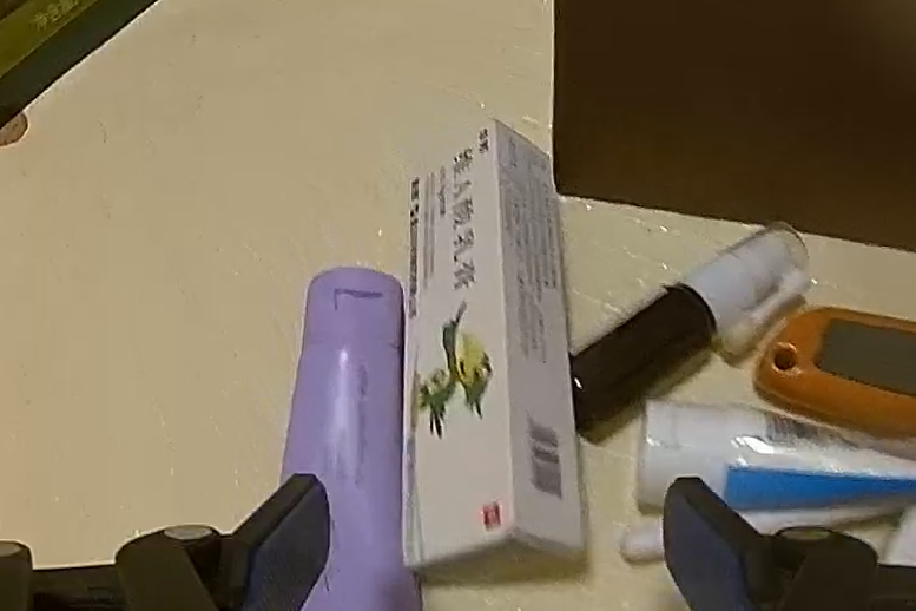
What does the white carton @ [487, 324] measure across in millimeters? A rough figure will do. Number only.
45

Work out how far the toothpaste tube @ [756, 458] is from the orange utility knife @ [874, 373]. Measure in millimeters. A rough figure will do. Number only.
52

